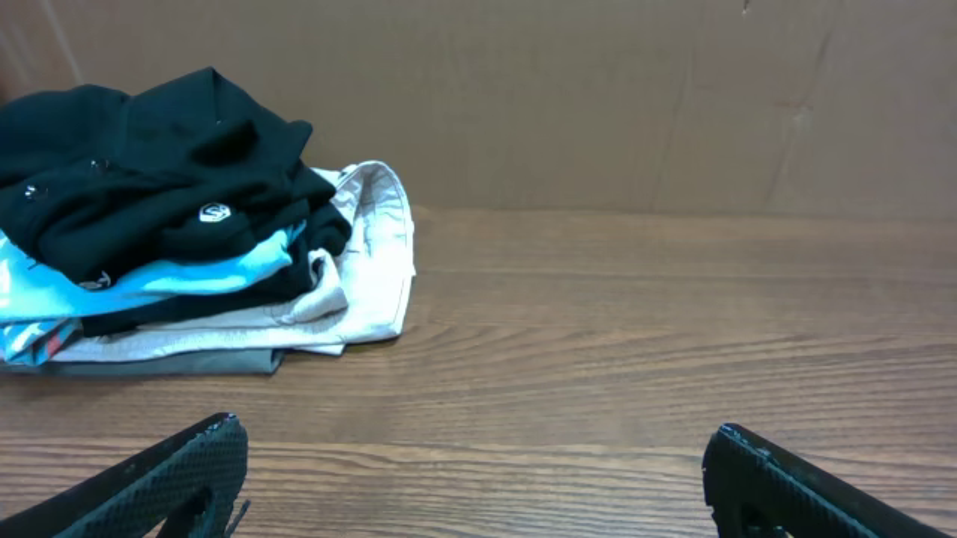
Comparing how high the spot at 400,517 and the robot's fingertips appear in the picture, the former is lower.
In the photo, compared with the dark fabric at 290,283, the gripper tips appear lower.
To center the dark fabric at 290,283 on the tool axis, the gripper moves 13.0 centimeters to the left and 8.3 centimeters down.
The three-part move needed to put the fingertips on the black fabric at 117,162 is 22.3 centimeters to the left, 0.2 centimeters up and 22.5 centimeters forward.
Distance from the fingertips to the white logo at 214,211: 27.5 centimeters.
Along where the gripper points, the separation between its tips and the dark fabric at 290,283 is 22.6 centimeters.
